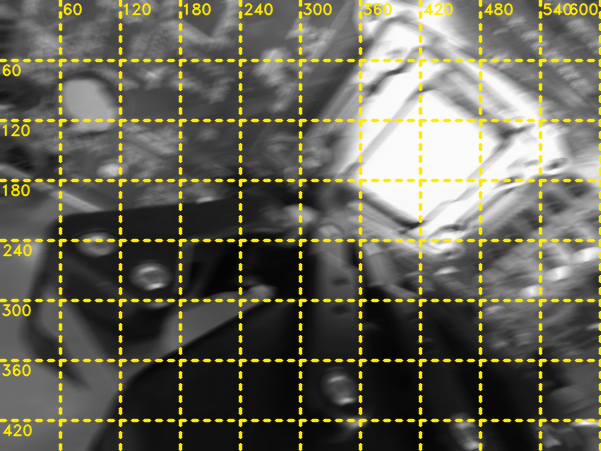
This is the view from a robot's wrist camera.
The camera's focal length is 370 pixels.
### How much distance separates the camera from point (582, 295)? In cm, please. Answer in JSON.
{"estimate_cm": 19.2}

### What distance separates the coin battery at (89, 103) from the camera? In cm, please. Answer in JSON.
{"estimate_cm": 13.2}

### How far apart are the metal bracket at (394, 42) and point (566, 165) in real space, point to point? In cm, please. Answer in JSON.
{"estimate_cm": 9.0}

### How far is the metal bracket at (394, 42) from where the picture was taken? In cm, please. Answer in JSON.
{"estimate_cm": 12.0}

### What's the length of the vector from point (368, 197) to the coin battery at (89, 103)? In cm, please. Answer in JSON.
{"estimate_cm": 11.1}

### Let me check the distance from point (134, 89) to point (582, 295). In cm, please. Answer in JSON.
{"estimate_cm": 23.3}

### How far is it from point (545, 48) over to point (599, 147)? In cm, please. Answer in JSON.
{"estimate_cm": 5.1}

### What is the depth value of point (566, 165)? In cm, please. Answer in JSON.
{"estimate_cm": 14.9}

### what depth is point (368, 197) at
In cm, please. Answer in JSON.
{"estimate_cm": 15.5}

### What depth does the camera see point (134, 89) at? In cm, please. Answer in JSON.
{"estimate_cm": 13.5}

